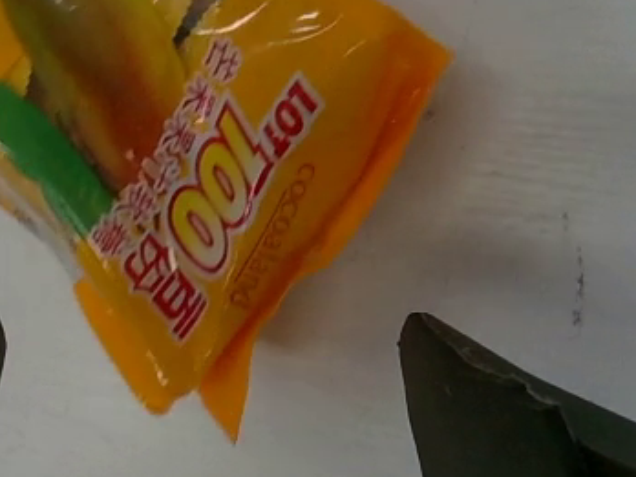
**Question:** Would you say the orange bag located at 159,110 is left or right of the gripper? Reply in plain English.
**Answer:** To line up with the orange bag located at 159,110, the gripper must shift left.

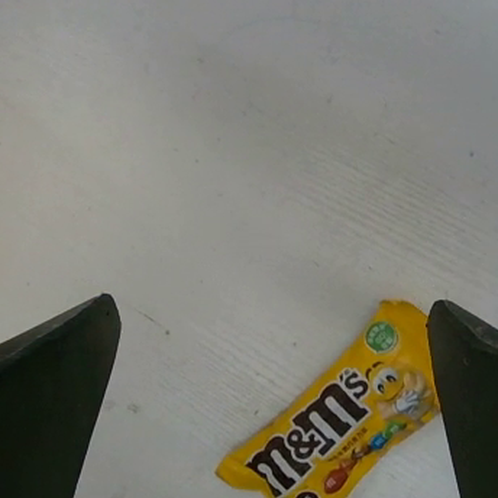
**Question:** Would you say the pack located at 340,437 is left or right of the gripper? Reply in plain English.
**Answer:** To line up with the pack located at 340,437, the gripper must shift right.

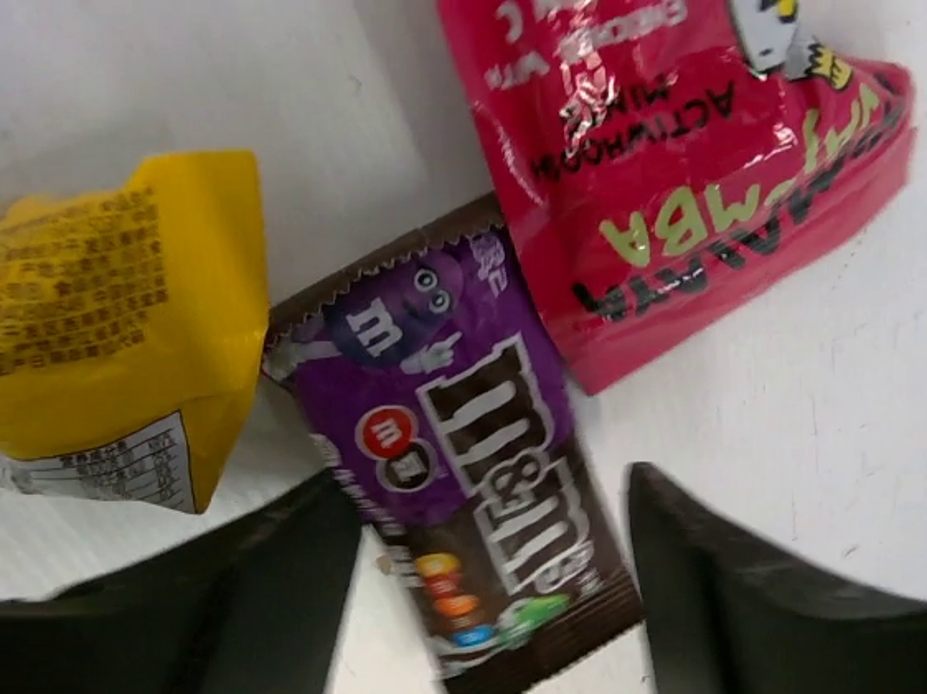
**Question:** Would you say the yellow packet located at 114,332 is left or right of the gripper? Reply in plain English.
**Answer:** To line up with the yellow packet located at 114,332, the gripper must shift left.

